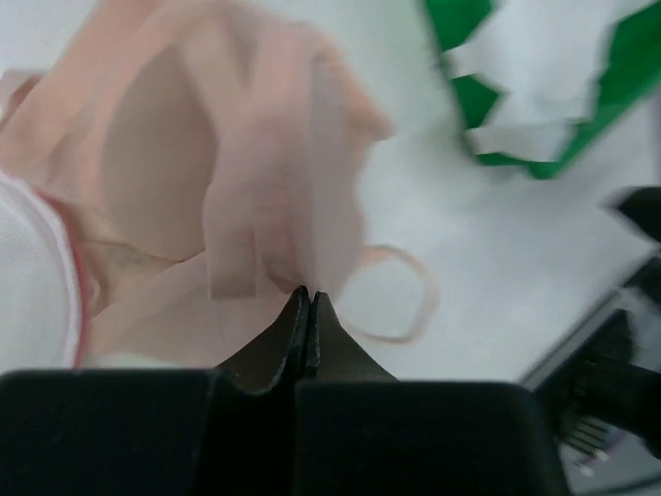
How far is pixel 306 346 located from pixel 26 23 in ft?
0.656

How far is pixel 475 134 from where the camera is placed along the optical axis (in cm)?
28.8

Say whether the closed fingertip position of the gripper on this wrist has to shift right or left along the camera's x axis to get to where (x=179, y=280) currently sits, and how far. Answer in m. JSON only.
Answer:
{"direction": "left", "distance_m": 0.073}

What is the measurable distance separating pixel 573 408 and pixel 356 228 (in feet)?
1.055

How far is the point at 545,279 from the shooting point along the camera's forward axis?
0.389 m

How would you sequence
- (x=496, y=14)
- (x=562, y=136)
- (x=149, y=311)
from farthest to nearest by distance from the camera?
(x=562, y=136) > (x=496, y=14) > (x=149, y=311)

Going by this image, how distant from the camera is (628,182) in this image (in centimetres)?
45.4

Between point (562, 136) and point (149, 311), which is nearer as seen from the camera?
point (149, 311)

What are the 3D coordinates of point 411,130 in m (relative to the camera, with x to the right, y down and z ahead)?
(0.060, -0.087, 0.293)

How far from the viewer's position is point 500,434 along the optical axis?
1.20 inches

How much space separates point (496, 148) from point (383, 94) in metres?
0.087

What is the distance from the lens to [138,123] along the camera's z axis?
18.0 centimetres

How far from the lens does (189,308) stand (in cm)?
21.7

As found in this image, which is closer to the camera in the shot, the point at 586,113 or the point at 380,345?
the point at 380,345

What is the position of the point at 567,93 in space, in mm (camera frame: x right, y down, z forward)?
(192, -126, 321)

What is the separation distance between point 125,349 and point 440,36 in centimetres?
28.1

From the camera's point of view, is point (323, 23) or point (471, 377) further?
point (471, 377)

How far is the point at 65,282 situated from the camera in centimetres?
17.9

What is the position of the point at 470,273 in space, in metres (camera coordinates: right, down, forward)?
(0.117, 0.019, 0.335)

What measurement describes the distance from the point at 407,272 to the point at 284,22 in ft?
0.606

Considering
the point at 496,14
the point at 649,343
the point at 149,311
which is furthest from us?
the point at 649,343

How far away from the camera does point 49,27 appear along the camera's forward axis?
184 mm

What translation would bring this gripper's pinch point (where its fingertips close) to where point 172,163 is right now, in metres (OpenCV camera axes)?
(-0.069, -0.059, 0.043)

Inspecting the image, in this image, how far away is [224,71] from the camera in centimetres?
17.8

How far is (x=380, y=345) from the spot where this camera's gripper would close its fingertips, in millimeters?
159

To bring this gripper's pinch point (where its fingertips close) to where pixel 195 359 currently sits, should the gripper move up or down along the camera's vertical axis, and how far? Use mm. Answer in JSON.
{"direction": "down", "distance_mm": 42}

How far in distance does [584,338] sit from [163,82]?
1.472ft
